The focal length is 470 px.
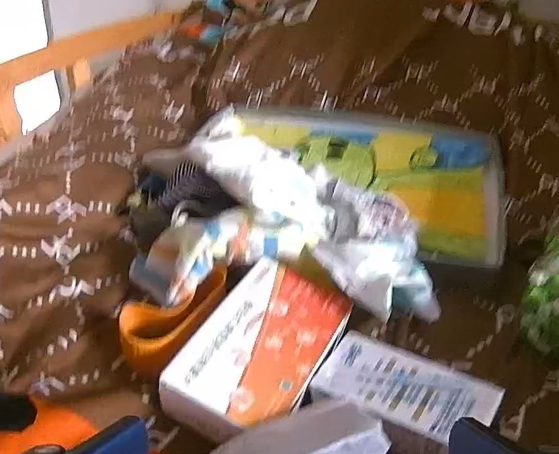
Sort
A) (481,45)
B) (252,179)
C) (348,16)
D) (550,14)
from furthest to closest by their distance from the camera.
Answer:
(550,14) > (348,16) > (481,45) > (252,179)

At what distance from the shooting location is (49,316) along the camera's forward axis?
0.35m

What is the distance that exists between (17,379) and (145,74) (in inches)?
25.32

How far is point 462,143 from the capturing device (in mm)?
565

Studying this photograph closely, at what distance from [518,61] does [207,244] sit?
0.56 meters

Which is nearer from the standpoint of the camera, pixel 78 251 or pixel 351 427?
pixel 351 427

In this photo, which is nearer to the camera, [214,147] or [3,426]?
[3,426]

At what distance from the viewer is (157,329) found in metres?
0.33

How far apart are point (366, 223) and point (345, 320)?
12.1cm

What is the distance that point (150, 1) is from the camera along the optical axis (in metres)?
1.32

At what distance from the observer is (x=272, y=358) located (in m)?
0.29

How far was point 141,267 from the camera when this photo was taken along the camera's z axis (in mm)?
398

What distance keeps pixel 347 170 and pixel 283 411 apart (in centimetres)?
35.7

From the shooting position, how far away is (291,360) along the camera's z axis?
0.949 feet

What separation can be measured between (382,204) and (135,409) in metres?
0.30

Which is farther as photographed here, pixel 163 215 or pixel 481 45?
pixel 481 45

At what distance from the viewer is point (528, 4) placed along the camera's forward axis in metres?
0.96

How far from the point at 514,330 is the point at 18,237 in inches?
17.43

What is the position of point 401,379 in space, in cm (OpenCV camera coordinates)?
(7.8, 9.6, 28.1)

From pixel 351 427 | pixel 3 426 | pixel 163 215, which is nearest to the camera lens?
pixel 3 426

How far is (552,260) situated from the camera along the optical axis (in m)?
0.33

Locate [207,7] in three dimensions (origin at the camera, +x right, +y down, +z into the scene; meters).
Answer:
(-0.176, -0.541, 1.057)

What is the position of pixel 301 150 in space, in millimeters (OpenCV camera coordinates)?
(28, -100, 604)
